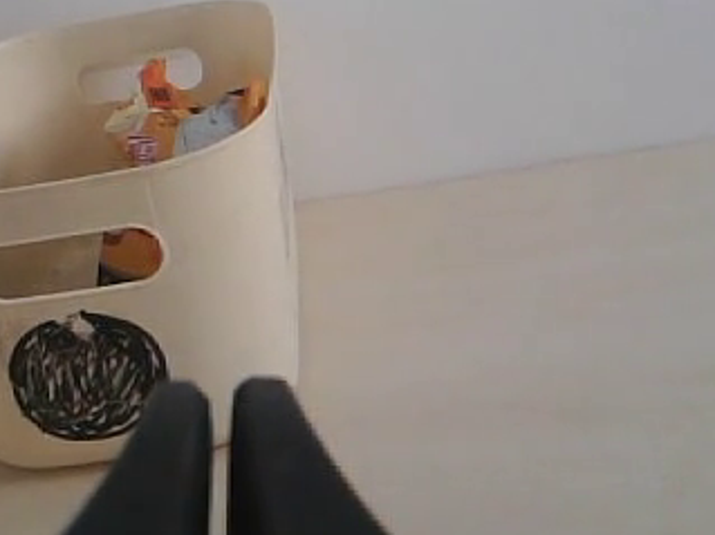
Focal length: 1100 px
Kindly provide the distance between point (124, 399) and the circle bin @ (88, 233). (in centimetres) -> 8.4 centimeters
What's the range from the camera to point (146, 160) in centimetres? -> 52.2 centimeters
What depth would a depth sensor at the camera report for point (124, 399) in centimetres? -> 47.5 centimeters
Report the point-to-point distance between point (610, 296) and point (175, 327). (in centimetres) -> 22.9 centimeters
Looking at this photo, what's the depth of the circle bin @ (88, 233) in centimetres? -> 42.8 centimeters
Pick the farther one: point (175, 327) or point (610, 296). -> point (610, 296)
